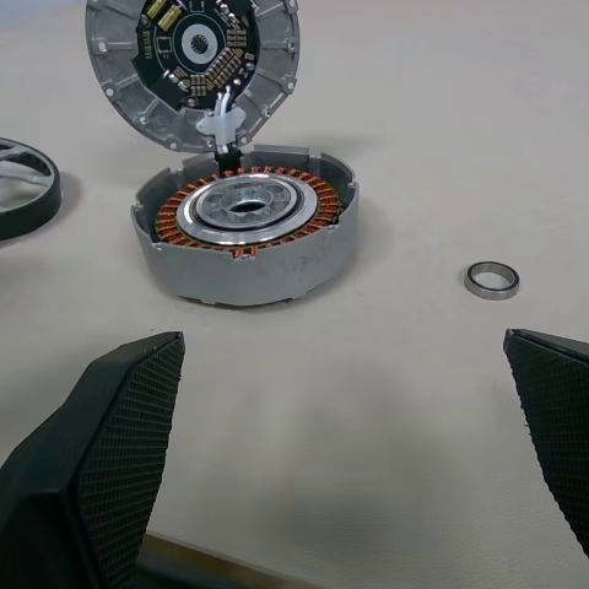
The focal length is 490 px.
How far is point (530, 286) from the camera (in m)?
0.186
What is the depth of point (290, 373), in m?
0.165
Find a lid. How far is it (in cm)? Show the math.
Location: (194, 73)
Edges: (97, 76), (295, 76)
Span in the image = 295 - 97 = 198 px
True span ≈ 8.8 cm
Distance = focal length * true span / span in the image = 490 * 8.8 / 198 = 21.8 cm
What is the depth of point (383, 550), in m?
0.121
